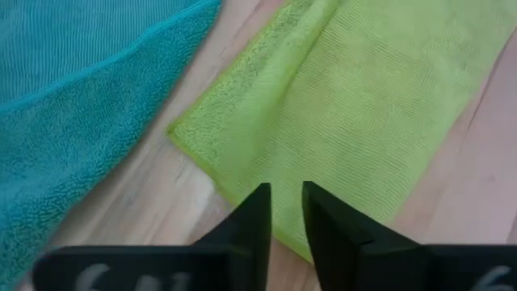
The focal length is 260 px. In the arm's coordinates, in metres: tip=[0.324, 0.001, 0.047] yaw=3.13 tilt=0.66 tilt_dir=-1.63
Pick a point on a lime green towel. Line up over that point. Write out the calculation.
Lime green towel: pixel (331, 108)
Spot straight below the gripper: (275, 206)
Offset right in the picture ≈ 0.040 m
Offset up in the picture ≈ 0.065 m
Picture right, in the arm's axes = (cos(yaw), sin(yaw)) = (cos(3.13), sin(3.13)) = (-1.000, 0.012)
Picture up, in the arm's axes = (-sin(yaw), cos(yaw)) = (-0.012, -1.000)
Move = offset right × picture right + offset up × picture up = 0.040 × (-1.000, 0.012) + 0.065 × (-0.012, -1.000) = (-0.041, -0.065) m
Goal = tip + move = (0.324, 0.001) + (-0.041, -0.065) = (0.283, -0.064) m
Distance to move = √((-0.041)² + (-0.065)²) = 0.077 m
Lined up before moving (within 0.02 m)? 0.077 ≥ 0.02, so no
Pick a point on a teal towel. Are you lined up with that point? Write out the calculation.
Teal towel: pixel (95, 53)
Spot straight below the gripper: (275, 206)
Offset right in the picture ≈ -0.125 m
Offset up in the picture ≈ 0.106 m
Picture right, in the arm's axes = (cos(yaw), sin(yaw)) = (cos(3.13), sin(3.13)) = (-1.000, 0.012)
Picture up, in the arm's axes = (-sin(yaw), cos(yaw)) = (-0.012, -1.000)
Move = offset right × picture right + offset up × picture up = -0.125 × (-1.000, 0.012) + 0.106 × (-0.012, -1.000) = (0.124, -0.107) m
Goal = tip + move = (0.324, 0.001) + (0.124, -0.107) = (0.448, -0.106) m
Distance to move = √(0.124² + (-0.107)²) = 0.164 m
Lined up (within 0.02 m)? 0.164 ≥ 0.02, so no
